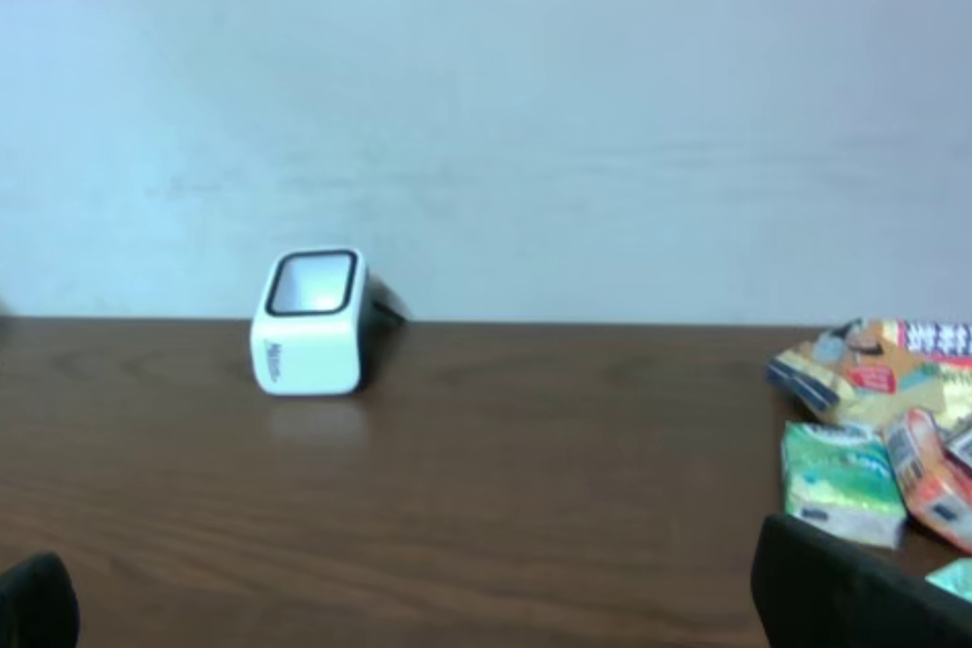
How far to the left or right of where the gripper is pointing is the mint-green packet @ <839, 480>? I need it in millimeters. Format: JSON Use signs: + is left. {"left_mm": -239}
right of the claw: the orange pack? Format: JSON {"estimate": true}
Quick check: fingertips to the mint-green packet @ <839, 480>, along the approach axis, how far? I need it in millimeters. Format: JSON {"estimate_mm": 225}
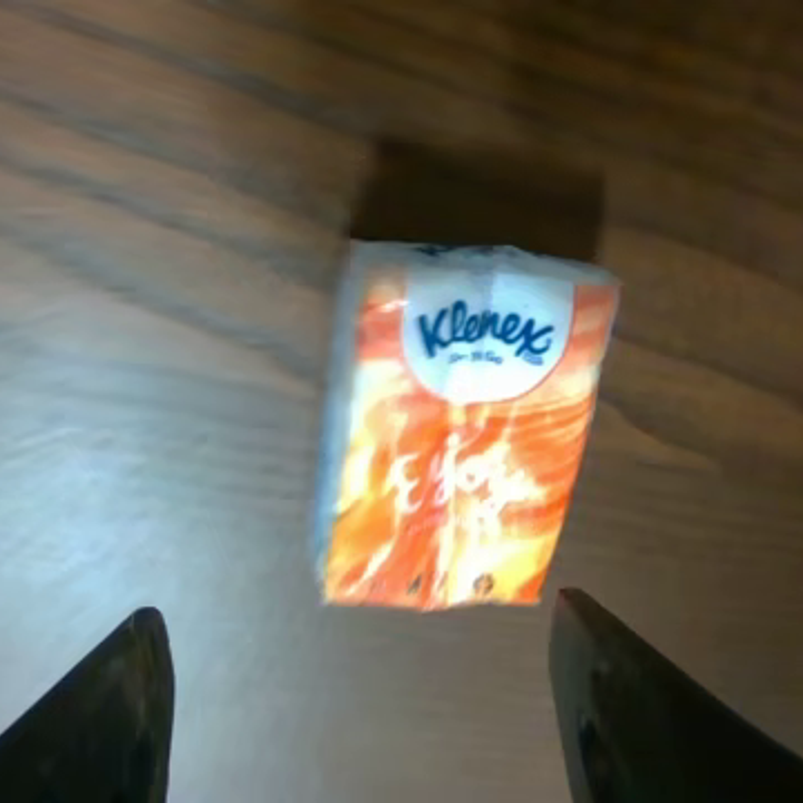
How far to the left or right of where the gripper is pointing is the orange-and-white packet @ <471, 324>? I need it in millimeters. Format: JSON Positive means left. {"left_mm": -23}
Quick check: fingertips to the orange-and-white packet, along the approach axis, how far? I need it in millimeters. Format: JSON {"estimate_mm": 55}
